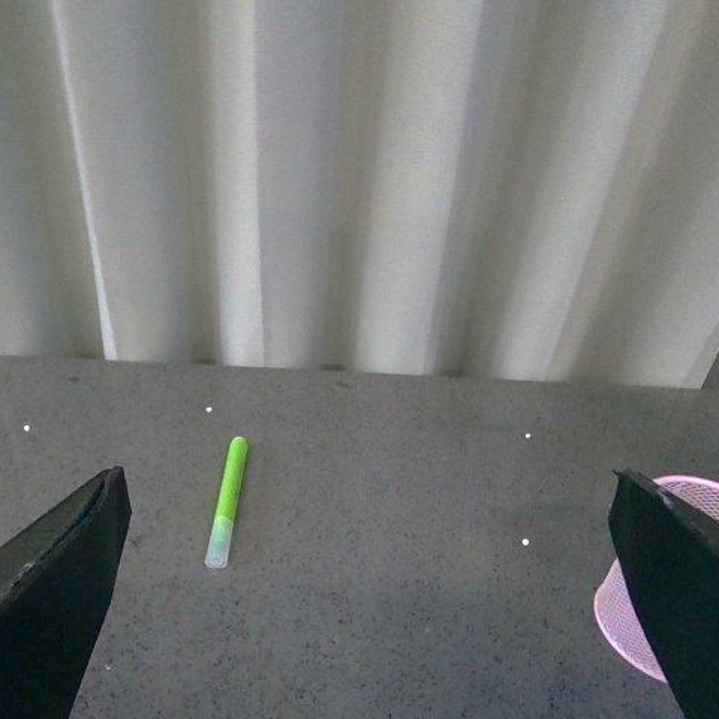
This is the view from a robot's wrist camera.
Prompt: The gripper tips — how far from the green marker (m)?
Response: 0.358

